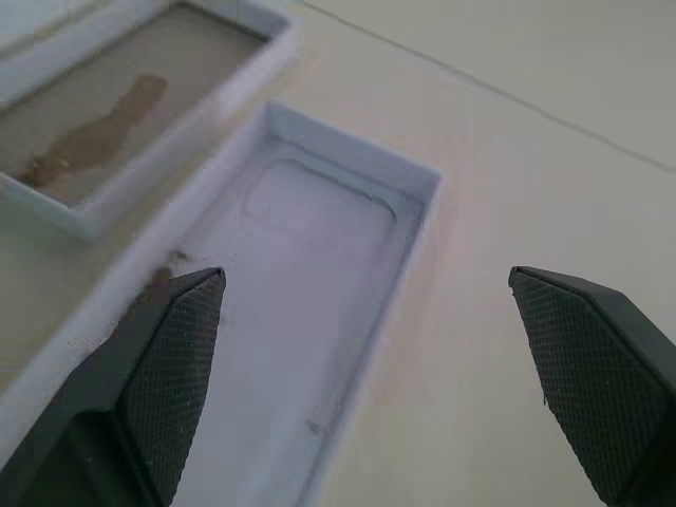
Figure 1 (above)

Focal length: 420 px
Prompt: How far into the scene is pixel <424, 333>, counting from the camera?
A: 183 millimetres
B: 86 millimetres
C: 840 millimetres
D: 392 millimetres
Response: A

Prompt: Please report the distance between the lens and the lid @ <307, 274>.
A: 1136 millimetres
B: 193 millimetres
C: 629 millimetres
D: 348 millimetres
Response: B

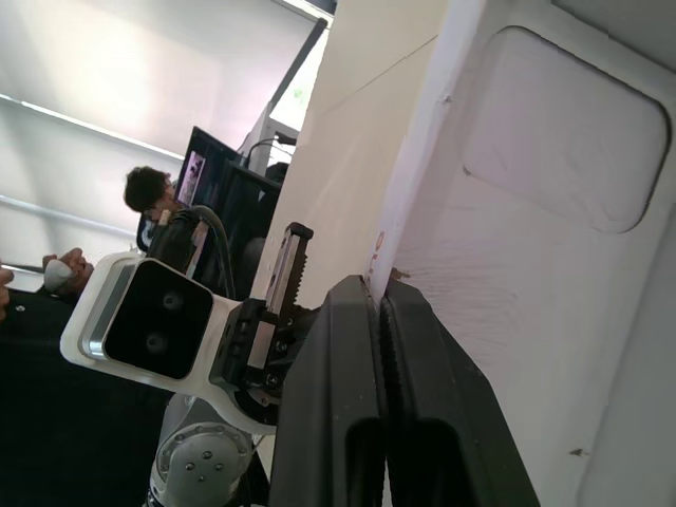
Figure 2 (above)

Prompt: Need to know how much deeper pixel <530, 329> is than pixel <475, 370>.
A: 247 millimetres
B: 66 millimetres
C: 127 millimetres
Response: B

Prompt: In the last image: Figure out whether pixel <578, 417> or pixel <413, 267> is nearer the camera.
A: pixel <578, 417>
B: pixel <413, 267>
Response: B

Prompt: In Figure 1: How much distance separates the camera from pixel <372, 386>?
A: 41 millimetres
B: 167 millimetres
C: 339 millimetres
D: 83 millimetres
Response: B

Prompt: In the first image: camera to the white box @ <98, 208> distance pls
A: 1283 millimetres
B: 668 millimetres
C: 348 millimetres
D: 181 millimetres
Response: D

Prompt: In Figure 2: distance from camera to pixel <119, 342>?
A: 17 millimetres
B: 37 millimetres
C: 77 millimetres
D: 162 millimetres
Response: D

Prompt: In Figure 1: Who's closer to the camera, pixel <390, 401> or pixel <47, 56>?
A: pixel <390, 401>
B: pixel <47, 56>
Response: A

